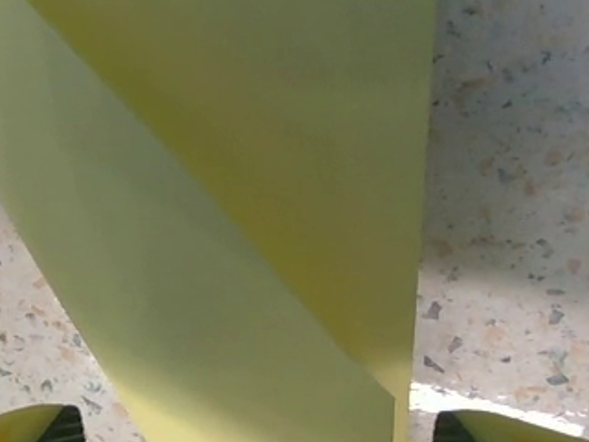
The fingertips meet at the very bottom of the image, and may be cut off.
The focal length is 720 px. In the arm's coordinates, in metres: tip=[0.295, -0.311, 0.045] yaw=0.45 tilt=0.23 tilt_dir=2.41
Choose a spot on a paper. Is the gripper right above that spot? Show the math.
Paper: pixel (167, 19)
Where the gripper would land: (276, 325)
Gap right in the image ≈ -0.016 m
Gap up in the image ≈ 0.053 m
Image right, in the arm's axes = (cos(yaw), sin(yaw)) = (cos(0.45), sin(0.45)) = (0.900, 0.435)
Image up, in the arm's axes = (-sin(yaw), cos(yaw)) = (-0.435, 0.900)
Move = gap right * image right + gap up * image up = -0.016 * (0.900, 0.435) + 0.053 * (-0.435, 0.900) = (-0.037, 0.041) m
New position = tip + move = (0.295, -0.311) + (-0.037, 0.041) = (0.258, -0.270) m
Distance to move = sqrt((-0.037)^2 + 0.041^2) = 0.055 m
Lined up (within 0.02 m)? 0.055 >= 0.02, so no
